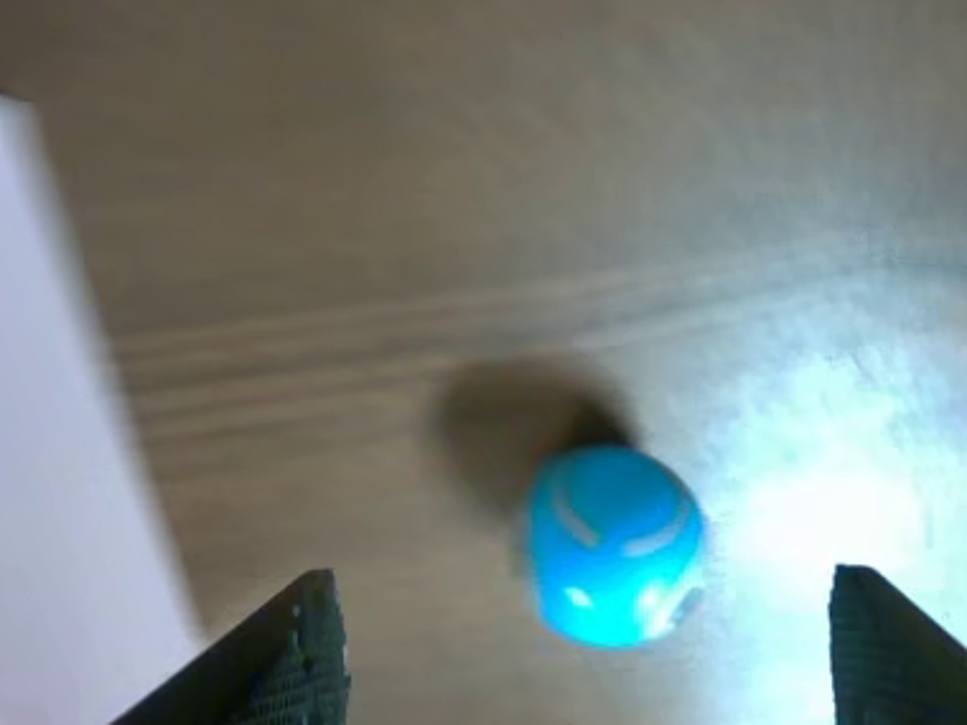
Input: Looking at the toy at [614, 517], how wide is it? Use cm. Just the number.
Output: 5.1
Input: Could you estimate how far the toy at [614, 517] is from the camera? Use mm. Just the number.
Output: 235
